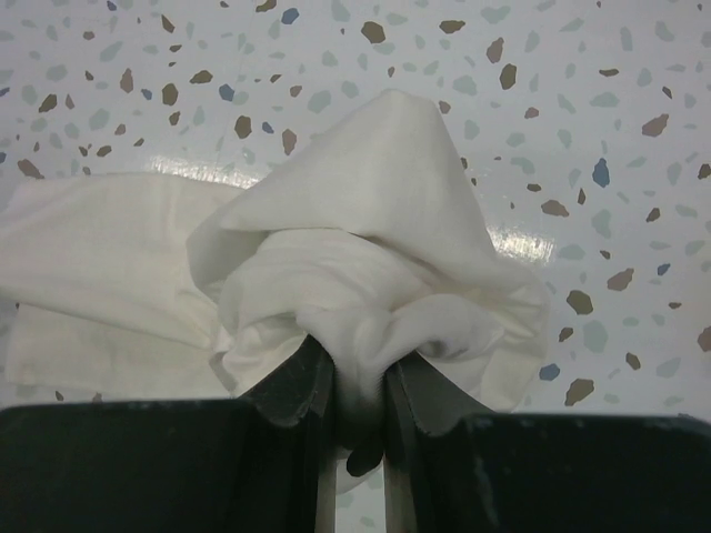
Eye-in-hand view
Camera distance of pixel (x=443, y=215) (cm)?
15.3 centimeters
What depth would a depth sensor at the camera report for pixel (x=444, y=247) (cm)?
15.0 centimeters
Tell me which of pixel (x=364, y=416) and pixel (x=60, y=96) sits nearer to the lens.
pixel (x=364, y=416)
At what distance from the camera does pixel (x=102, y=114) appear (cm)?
36.8 centimeters
